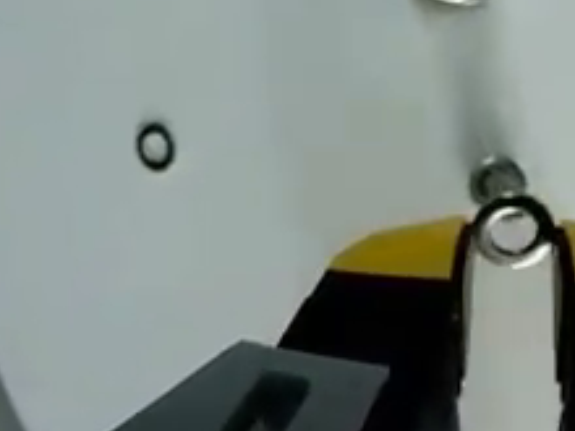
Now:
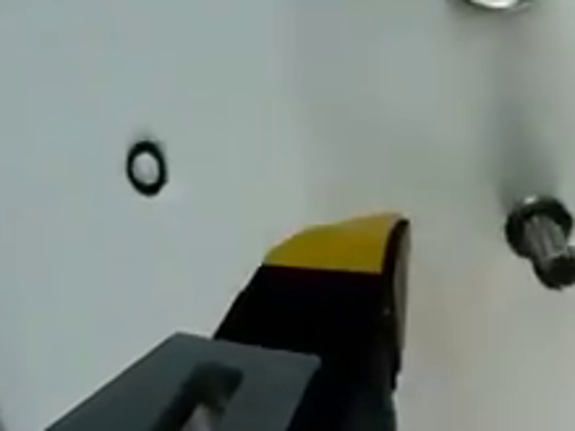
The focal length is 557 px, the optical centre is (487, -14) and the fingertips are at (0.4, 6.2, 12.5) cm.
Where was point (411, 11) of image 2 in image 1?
[383, 7]
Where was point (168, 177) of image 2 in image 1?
[175, 154]
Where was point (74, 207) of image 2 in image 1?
[84, 185]
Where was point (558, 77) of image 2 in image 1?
[510, 64]
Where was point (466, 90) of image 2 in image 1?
[430, 75]
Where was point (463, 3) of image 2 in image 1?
[427, 0]
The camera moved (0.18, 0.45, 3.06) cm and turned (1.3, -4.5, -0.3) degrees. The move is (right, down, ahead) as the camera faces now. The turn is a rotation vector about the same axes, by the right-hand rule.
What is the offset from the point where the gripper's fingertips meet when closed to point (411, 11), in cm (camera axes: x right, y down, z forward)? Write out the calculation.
Match in image 1: (383, 7)
Lens distortion: small
With the camera's turn undone = (383, 7) rotated by (-1.3, 4.5, 0.3) degrees = (427, 19)
Disparity in x = 427 - 411 = 16 px
Pixels from centre = 427 - 487 = -60 px
Depth = (focal length × move right - pixels from centre × move ahead) / disparity = (557 × 0.18 - (-60) × 3.06) / 16 = (100.26 - (-183.6)) / 16 = 283.86 / 16 = 17.7 cm
Right of the camera = (x - centre x) × depth / focal length = (411 - 487) × 17.7 / 557 = -2.4 cm
Down from the camera = (y - centre y) × depth / focal length = (11 - (-14)) × 17.7 / 557 = 0.8 cm
From the fingertips = (right, down, depth) - fingertips = (-2.4, 0.8, 17.7) - (0.4, 6.2, 12.5) = (-2.8, -5.4, 5.2) cm
Would closing now pinch that exact spot? no
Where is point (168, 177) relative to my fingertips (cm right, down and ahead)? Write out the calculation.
Match in image 1: (175, 154)
Lens distortion: large, but it mostly cancels out here
With the camera's turn undone = (175, 154) rotated by (-1.3, 4.5, 0.3) degrees = (227, 159)
Disparity in x = 227 - 168 = 59 px
Pixels from centre = 227 - 487 = -260 px
Depth = (focal length × move right - pixels from centre × move ahead) / disparity = (557 × 0.18 - (-260) × 3.06) / 59 = (100.26 - (-795.6)) / 59 = 895.86 / 59 = 15.2 cm
Right of the camera ≈ -10.4 cm
Down from the camera ≈ 6.2 cm
From the fingertips = (right, down, depth) - fingertips = (-10.4, 6.2, 15.2) - (0.4, 6.2, 12.5) = (-10.8, 0.0, 2.7) cm
Would closing now pinch that exact spot? no
